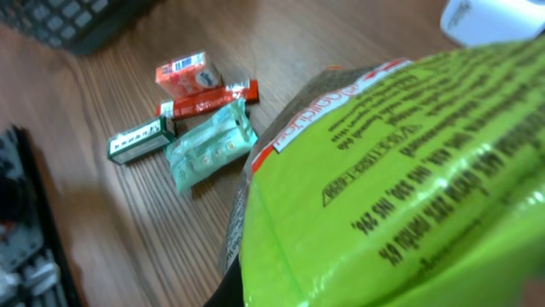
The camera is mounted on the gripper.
* **range to the spot at pixel (142,50):** 0.464 meters
* **nearest pick (the spot at pixel (188,184), the spot at pixel (286,28)):** The spot at pixel (188,184)
* **the spot at pixel (474,269) depth from viewpoint:** 0.052 meters
* **shallower of the spot at pixel (140,259) and the spot at pixel (114,56):** The spot at pixel (140,259)
* **the spot at pixel (43,37) z-depth:** 0.443 meters
* **Euclidean distance the spot at pixel (286,28) to the spot at pixel (114,56):** 0.307 meters
* **line length the spot at pixel (140,259) to the spot at pixel (474,269):** 0.376 meters
* **Euclidean the spot at pixel (43,37)–the spot at pixel (142,50):** 0.154 meters
